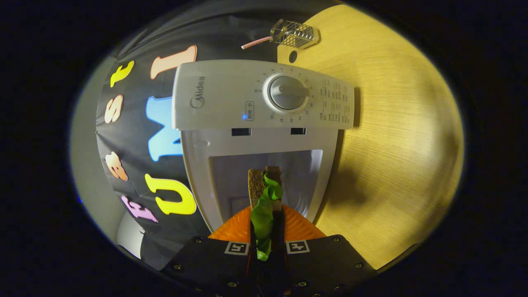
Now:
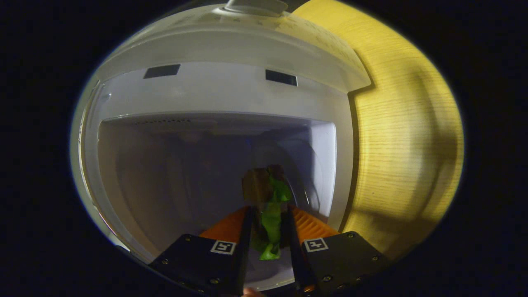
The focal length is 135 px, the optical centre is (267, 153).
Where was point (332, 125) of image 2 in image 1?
[322, 150]
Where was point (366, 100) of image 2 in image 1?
[350, 132]
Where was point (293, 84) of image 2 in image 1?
[304, 133]
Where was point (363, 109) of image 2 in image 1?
[347, 137]
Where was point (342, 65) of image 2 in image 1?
[332, 126]
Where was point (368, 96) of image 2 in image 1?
[353, 130]
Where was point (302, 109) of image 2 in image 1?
[306, 147]
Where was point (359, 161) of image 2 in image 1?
[338, 165]
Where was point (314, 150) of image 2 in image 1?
[312, 158]
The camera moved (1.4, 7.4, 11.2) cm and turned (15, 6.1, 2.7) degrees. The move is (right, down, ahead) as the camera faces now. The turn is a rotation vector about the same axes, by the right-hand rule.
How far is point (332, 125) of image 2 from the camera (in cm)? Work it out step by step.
Same point in image 1: (322, 150)
Lens distortion: too large to triangulate
Depth by eye ≈ 10.3 cm
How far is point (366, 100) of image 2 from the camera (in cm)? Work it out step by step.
Same point in image 1: (350, 132)
Lens distortion: too large to triangulate
Depth by eye ≈ 10.8 cm
